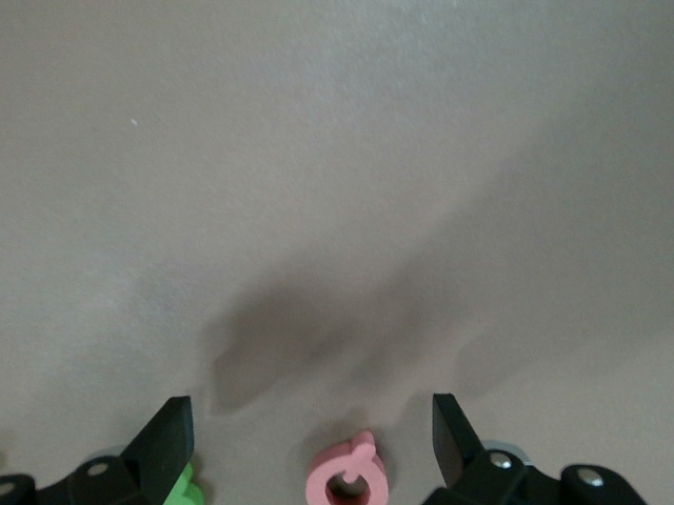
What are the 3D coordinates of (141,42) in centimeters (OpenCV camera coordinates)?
(-6.9, -7.4, 14.1)

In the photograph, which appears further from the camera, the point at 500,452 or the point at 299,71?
the point at 299,71

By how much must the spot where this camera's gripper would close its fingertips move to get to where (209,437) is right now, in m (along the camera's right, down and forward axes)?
(-0.042, 0.015, 0.000)

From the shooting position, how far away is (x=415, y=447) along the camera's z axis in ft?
0.55

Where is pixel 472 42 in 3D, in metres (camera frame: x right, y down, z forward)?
(0.046, -0.074, 0.141)

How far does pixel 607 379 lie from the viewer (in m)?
0.16

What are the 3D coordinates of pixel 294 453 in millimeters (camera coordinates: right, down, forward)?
(-18, 82, 166)

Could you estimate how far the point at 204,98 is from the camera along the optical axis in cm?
14.4

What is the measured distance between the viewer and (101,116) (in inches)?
5.68

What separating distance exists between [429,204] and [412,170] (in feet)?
0.04

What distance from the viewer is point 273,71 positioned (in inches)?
5.61

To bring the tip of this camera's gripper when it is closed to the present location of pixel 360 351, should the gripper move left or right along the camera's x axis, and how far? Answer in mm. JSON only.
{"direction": "right", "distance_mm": 19}

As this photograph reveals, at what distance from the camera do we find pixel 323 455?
0.16m

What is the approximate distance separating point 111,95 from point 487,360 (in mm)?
171

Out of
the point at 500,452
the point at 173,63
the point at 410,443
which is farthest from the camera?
the point at 410,443

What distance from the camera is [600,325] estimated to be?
0.16 m

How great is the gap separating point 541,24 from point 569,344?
0.390 ft

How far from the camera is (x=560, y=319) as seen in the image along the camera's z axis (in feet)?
0.52

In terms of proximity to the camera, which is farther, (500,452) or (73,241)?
(73,241)

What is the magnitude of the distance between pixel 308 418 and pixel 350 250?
0.07m

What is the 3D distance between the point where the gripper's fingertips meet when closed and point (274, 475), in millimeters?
36

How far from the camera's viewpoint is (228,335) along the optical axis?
6.19 inches

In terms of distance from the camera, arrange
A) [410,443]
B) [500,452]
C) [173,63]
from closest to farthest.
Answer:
1. [500,452]
2. [173,63]
3. [410,443]

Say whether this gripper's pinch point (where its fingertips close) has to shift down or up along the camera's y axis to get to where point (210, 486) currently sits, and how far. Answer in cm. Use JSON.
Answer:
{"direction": "down", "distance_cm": 3.7}

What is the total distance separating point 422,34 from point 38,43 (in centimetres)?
13.4

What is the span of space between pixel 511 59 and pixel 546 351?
0.11 m

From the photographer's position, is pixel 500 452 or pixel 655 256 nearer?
pixel 500 452
